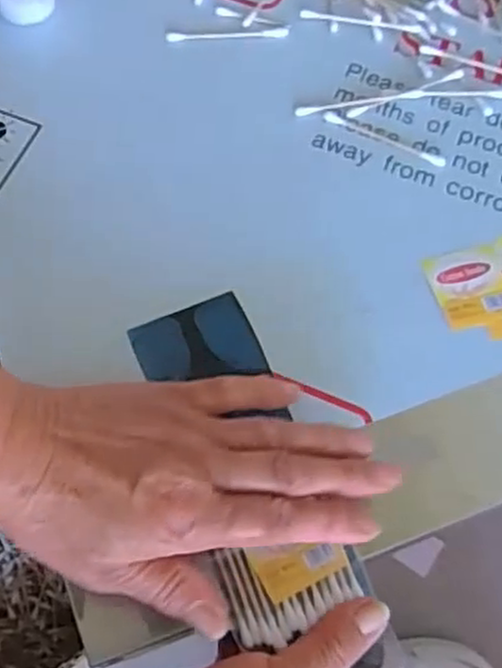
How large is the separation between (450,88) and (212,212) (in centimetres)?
15.9

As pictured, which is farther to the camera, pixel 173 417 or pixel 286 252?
pixel 286 252

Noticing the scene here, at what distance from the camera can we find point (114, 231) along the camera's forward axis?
15.89 inches

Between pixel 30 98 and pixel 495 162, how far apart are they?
0.889ft

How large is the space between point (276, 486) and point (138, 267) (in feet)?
0.507

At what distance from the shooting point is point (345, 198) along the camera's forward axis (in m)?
0.414

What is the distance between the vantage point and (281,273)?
394mm

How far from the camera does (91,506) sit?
0.910 feet

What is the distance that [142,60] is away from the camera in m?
0.445

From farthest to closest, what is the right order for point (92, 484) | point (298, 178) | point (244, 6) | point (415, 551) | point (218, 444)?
point (415, 551) → point (244, 6) → point (298, 178) → point (218, 444) → point (92, 484)

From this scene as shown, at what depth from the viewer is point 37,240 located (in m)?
0.395

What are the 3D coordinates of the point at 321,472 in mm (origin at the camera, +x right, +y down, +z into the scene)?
(29, 58, 309)

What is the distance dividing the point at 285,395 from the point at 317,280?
0.258 feet

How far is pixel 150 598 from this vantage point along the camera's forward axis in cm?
28.9

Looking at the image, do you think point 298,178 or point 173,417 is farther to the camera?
point 298,178

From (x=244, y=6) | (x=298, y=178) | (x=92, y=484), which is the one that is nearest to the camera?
(x=92, y=484)

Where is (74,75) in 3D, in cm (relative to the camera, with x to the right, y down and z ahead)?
(-10.7, -15.5, 43.8)

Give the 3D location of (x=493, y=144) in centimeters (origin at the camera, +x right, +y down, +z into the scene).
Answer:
(13.7, -10.8, 43.1)

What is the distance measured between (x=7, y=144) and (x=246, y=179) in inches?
5.49

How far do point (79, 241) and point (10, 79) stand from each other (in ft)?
0.386

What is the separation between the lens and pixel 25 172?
0.411 meters

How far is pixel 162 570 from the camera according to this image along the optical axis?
290mm

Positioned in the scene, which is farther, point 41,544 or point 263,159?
point 263,159
